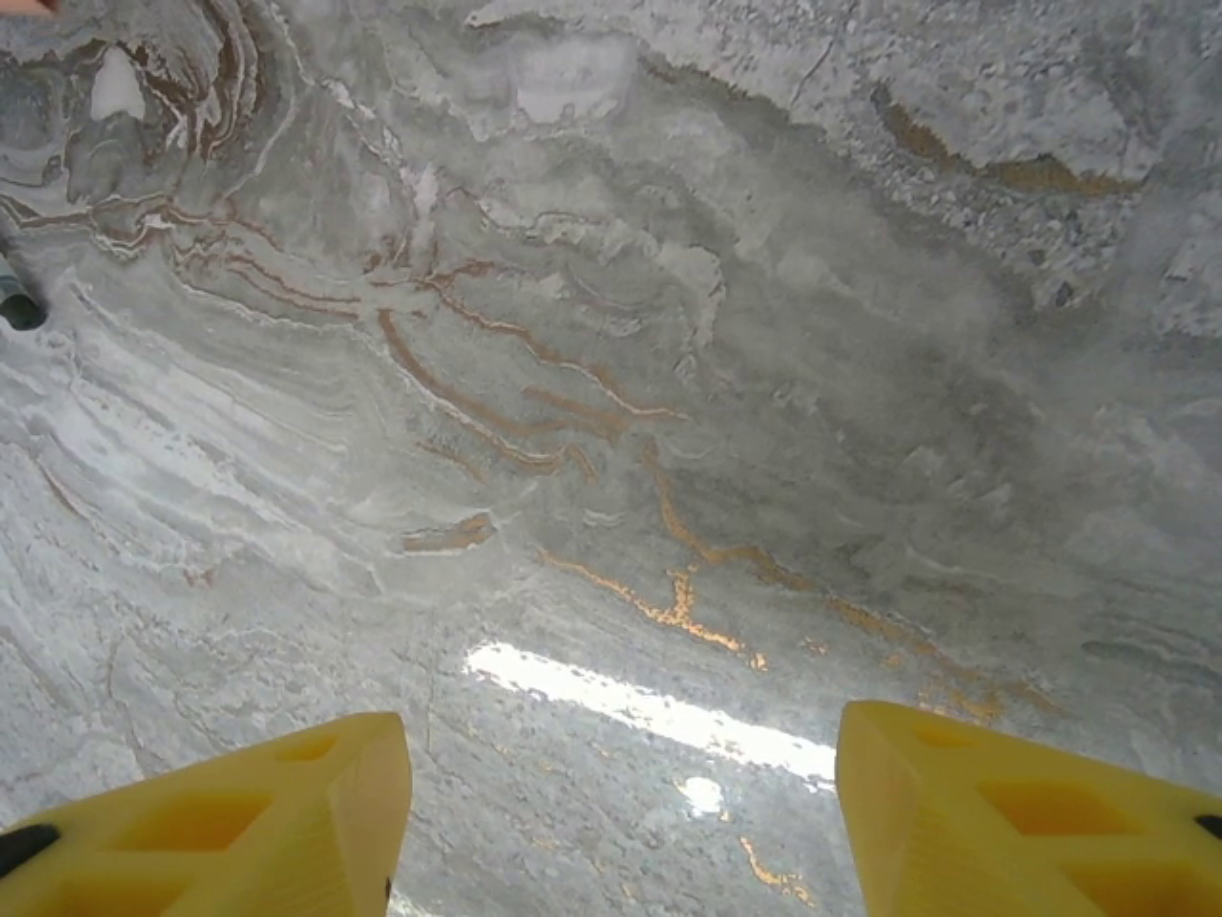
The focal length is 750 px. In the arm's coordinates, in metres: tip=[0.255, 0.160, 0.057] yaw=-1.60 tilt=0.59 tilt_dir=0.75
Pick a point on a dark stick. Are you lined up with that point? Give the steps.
Dark stick: at (16, 297)
Where the gripper would land: (727, 647)
Error right in the picture ≈ -0.202 m
Error up in the picture ≈ 0.080 m
Picture right, in the arm's axes = (cos(yaw), sin(yaw)) = (cos(-1.60), sin(-1.60)) = (-0.029, -1.000)
Picture up, in the arm's axes = (-sin(yaw), cos(yaw)) = (1.000, -0.029)
Move = error right × picture right + error up × picture up = -0.202 × (-0.029, -1.000) + 0.080 × (1.000, -0.029) = (0.086, 0.200) m
Target = tip + move = (0.255, 0.160) + (0.086, 0.200) = (0.341, 0.360) m
Distance to move = √(0.086² + 0.200²) = 0.218 m
Lined up (within 0.02 m)? 0.218 ≥ 0.02, so no
